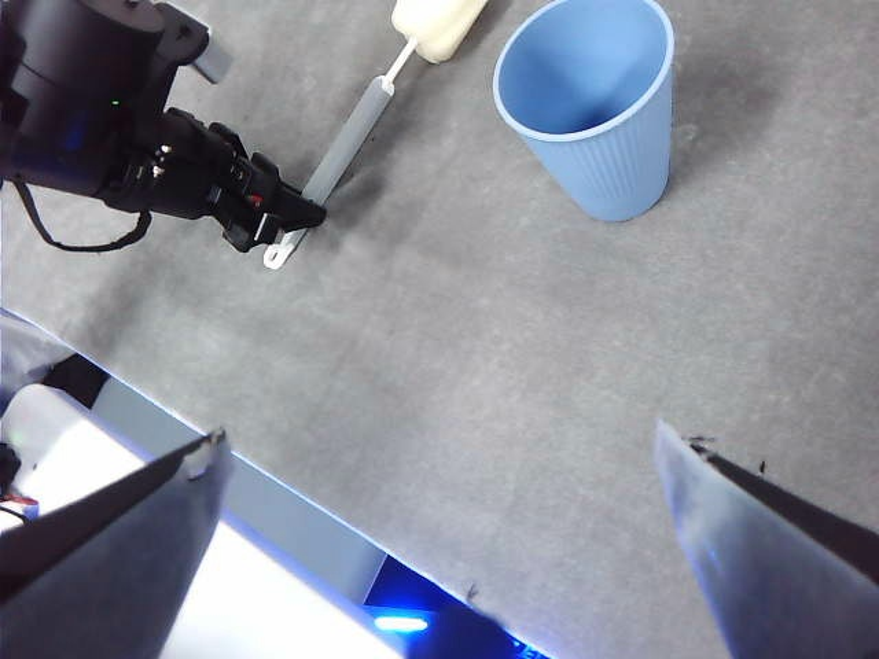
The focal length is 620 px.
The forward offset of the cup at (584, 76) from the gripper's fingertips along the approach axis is 24.6 cm.
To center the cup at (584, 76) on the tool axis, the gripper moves 7.3 cm right and 7.8 cm up.
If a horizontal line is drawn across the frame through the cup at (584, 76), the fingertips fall below it.
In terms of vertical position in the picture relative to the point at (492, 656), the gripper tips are further up.
